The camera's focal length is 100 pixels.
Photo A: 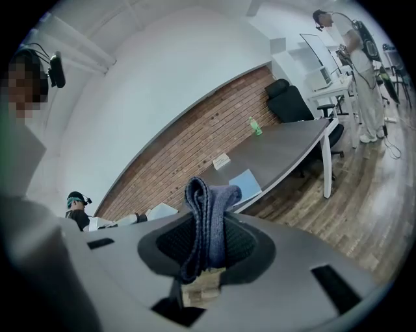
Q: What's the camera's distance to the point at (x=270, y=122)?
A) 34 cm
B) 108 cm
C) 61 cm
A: B) 108 cm
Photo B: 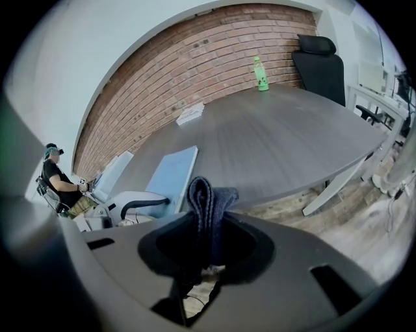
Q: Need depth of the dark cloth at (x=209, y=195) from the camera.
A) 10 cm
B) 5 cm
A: A) 10 cm
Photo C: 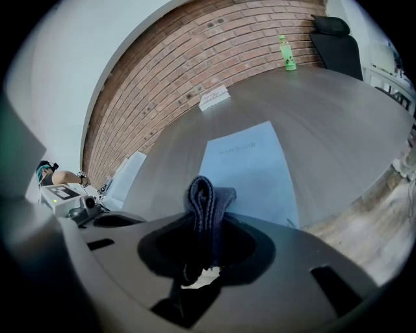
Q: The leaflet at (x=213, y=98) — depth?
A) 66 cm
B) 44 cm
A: B) 44 cm
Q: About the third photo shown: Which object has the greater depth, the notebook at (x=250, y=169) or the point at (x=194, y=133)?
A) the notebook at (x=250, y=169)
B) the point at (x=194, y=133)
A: B) the point at (x=194, y=133)
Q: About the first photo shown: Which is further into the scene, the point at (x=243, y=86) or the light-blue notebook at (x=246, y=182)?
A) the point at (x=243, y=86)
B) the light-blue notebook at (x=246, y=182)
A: A) the point at (x=243, y=86)
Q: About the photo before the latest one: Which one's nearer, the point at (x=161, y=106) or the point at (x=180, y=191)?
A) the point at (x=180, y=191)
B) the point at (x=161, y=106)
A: A) the point at (x=180, y=191)
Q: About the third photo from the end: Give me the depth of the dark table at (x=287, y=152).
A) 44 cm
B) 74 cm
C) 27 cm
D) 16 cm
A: A) 44 cm
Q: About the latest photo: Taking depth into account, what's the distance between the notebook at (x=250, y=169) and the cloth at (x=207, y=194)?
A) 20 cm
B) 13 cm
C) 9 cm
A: C) 9 cm
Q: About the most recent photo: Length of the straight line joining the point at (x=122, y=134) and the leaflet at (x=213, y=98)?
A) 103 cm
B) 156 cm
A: A) 103 cm
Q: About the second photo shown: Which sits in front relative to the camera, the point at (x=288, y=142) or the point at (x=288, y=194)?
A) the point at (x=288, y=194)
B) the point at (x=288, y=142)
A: A) the point at (x=288, y=194)
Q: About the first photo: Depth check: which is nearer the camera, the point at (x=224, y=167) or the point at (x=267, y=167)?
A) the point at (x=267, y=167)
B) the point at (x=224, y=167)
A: A) the point at (x=267, y=167)
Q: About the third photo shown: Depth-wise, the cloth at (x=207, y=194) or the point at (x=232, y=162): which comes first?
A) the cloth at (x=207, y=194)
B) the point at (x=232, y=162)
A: A) the cloth at (x=207, y=194)
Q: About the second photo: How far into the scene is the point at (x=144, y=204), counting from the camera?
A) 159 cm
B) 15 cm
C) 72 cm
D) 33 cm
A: B) 15 cm
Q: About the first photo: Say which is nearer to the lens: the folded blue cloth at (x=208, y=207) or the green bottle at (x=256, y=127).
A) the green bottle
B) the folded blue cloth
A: B) the folded blue cloth
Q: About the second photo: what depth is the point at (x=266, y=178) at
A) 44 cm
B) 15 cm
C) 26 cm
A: B) 15 cm
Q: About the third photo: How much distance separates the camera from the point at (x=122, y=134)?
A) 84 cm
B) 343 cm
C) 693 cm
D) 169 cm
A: A) 84 cm
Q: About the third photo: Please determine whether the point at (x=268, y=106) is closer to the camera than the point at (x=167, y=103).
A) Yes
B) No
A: A) Yes
